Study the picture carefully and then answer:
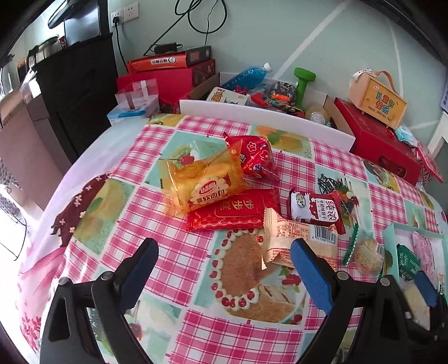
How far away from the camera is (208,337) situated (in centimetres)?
12.4

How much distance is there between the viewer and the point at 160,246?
0.182m

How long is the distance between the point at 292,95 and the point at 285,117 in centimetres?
23.5

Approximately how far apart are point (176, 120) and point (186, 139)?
6.2 centimetres

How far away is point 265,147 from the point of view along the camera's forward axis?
0.203m

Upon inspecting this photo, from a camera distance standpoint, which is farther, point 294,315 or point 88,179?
point 88,179

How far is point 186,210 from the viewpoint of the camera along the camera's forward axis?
0.616 feet

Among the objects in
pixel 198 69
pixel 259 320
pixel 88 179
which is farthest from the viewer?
pixel 198 69

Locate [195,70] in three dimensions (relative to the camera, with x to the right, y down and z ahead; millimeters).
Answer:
(-81, -351, 400)

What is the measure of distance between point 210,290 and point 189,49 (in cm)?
56.6

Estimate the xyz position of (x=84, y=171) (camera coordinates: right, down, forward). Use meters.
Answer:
(-0.267, -0.040, 0.249)

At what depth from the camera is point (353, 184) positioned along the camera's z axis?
0.240 m

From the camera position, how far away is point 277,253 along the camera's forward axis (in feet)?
0.497

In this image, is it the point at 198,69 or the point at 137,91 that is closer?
the point at 137,91

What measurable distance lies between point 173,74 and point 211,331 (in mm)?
564

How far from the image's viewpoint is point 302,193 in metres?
0.202

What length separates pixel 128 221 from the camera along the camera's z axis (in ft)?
0.657
